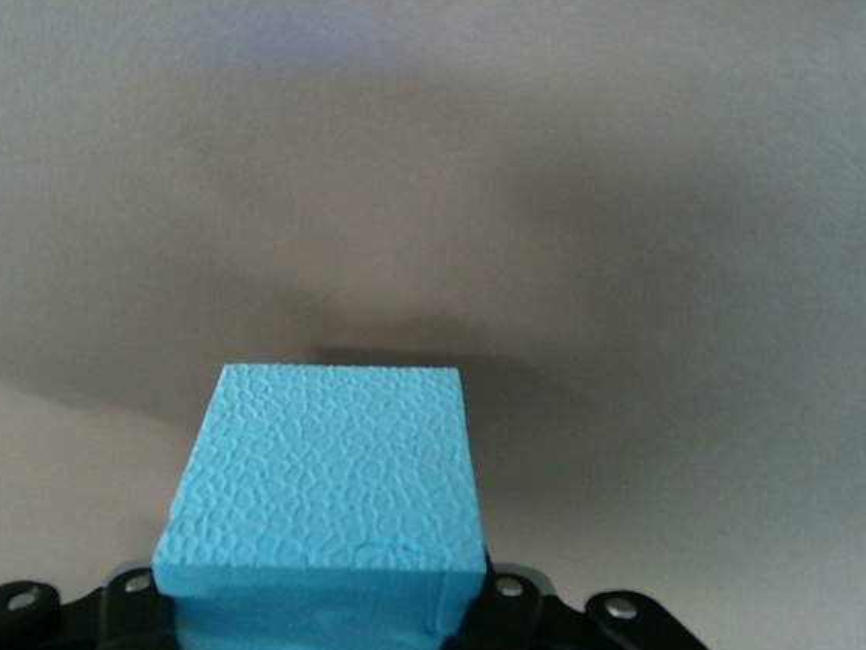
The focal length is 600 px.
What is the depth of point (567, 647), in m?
0.104
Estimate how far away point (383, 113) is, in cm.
14.0
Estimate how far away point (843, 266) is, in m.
0.149
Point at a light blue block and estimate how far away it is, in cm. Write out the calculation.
Location: (321, 547)
Edges: (167, 524), (479, 524)
Size in the image = 479 - 167 = 312 px
True size ~ 5.6 cm
Depth = focal length * true size / size in the image = 600 * 5.6 / 312 = 10.8 cm
